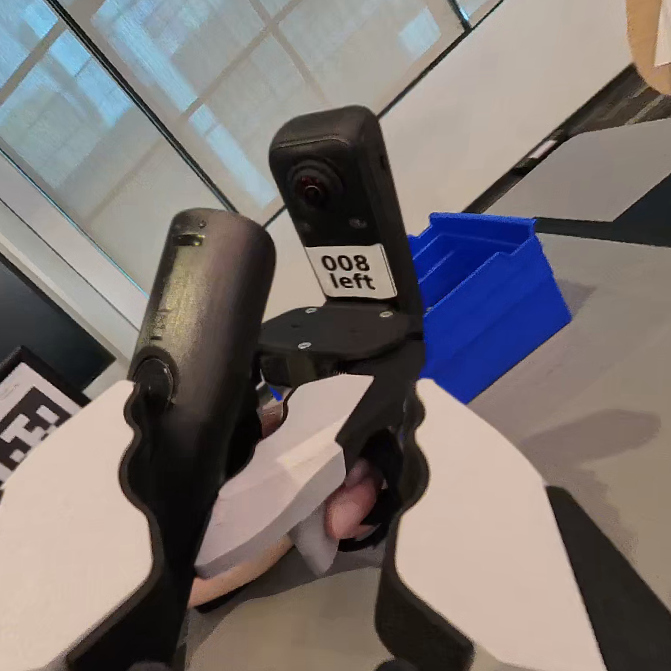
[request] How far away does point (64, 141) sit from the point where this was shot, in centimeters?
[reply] Roughly 264.9 centimeters
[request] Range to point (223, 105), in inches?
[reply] Roughly 110.1 inches
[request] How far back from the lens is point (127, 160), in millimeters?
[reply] Roughly 2737 millimeters
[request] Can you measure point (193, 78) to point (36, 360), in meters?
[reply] Roughly 2.302 meters
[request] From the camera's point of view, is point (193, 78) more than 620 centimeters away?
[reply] No
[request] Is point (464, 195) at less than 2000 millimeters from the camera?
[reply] No
